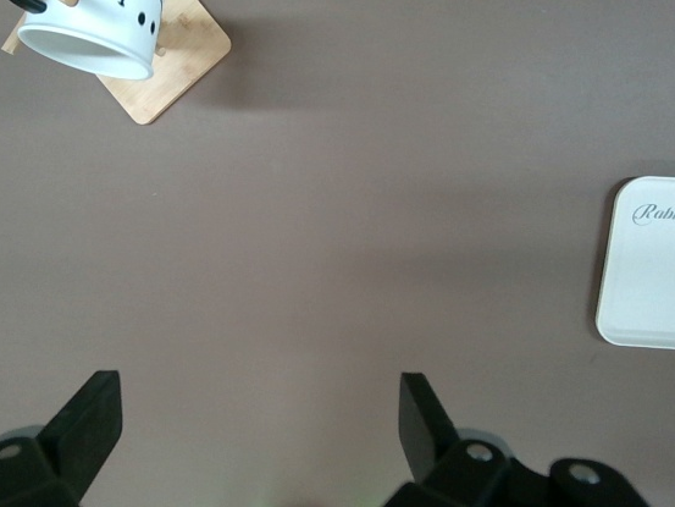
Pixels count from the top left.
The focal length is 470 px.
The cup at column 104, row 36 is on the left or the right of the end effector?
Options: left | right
left
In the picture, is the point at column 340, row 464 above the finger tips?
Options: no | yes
no
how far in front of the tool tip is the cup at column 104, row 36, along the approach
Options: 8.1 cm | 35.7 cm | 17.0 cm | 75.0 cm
17.0 cm
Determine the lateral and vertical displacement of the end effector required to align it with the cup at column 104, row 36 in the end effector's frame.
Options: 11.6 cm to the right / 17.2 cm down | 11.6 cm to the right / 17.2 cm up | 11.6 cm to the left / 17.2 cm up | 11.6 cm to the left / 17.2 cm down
11.6 cm to the left / 17.2 cm up
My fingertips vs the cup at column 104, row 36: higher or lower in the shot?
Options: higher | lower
lower
